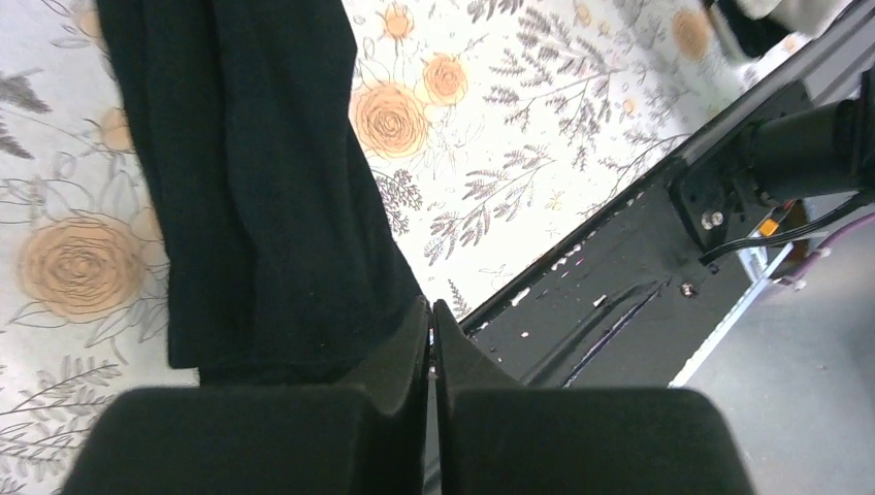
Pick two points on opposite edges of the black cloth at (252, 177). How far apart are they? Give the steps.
Physical size ≈ 9.3 cm
Edges: (153, 197), (363, 155)
Size in the image = √((363 − 153)² + (197 − 155)²) = 214 px
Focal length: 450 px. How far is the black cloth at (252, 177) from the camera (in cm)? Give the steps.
Depth = focal length × physical size / size in the image = 450 × 9.3 / 214 = 19.6 cm
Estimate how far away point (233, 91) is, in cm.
19.4
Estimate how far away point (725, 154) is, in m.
0.328
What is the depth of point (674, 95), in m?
0.325
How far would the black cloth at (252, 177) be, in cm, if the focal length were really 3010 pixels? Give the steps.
Depth = focal length × physical size / size in the image = 3010 × 9.3 / 214 = 130.8 cm
